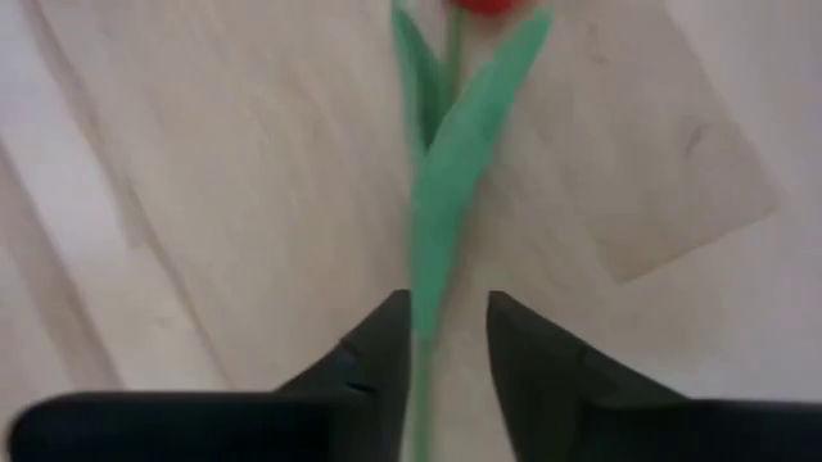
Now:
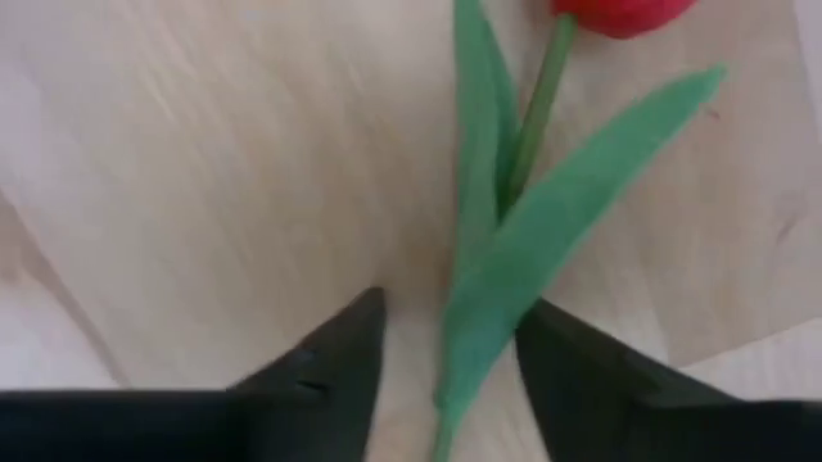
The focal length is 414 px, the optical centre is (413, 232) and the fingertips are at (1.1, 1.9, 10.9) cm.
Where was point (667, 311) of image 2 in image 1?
[599, 232]
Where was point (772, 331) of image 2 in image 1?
[700, 243]
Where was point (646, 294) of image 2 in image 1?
[574, 217]
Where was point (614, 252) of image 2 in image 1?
[544, 186]
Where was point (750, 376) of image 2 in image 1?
[694, 288]
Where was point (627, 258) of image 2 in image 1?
[554, 189]
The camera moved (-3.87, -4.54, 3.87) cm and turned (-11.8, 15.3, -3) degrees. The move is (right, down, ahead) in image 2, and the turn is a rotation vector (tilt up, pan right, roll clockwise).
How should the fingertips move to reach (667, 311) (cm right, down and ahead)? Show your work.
Same point in image 1: (599, 232)
Lens distortion: small
Without the rotation = (599, 232) rotated by (11.8, -15.3, 3) degrees = (482, 155)
Shift in x = 482 − 667 = -185 px
Pixels from centre = 482 − 413 = 69 px
Depth = (focal length × move right − pixels from centre × move ahead) ÷ shift = (414 × (-3.87) − 69 × 3.87) ÷ (-185) = (-1602.18 − 267.03) ÷ (-185) = -1869.21 ÷ (-185) = 10.1 cm
Right of the camera = (x − centre x) × depth ÷ focal length = (667 − 413) × 10.1 ÷ 414 = 6.2 cm
Down from the camera = (y − centre y) × depth ÷ focal length = (311 − 232) × 10.1 ÷ 414 = 1.9 cm
Offset = (right, down, depth) − fingertips = (6.2, 1.9, 10.1) − (1.1, 1.9, 10.9) = (5.1, 0.0, -0.8) cm
If I closed now, would that point be between the fingertips? no
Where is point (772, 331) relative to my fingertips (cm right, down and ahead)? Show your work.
Same point in image 1: (700, 243)
Lens distortion: small
Without the rotation = (700, 243) rotated by (11.8, -15.3, 3) degrees = (562, 171)
Shift in x = 562 − 772 = -210 px
Pixels from centre = 562 − 413 = 149 px
Depth = (focal length × move right − pixels from centre × move ahead) ÷ shift = (414 × (-3.87) − 149 × 3.87) ÷ (-210) = (-1602.18 − 576.63) ÷ (-210) = -2178.81 ÷ (-210) = 10.4 cm
Right of the camera = (x − centre x) × depth ÷ focal length = (772 − 413) × 10.4 ÷ 414 = 9.0 cm
Down from the camera = (y − centre y) × depth ÷ focal length = (331 − 232) × 10.4 ÷ 414 = 2.5 cm
Offset = (right, down, depth) − fingertips = (9.0, 2.5, 10.4) − (1.1, 1.9, 10.9) = (7.9, 0.6, -0.5) cm
If I closed now, would that point be between the fingertips? no
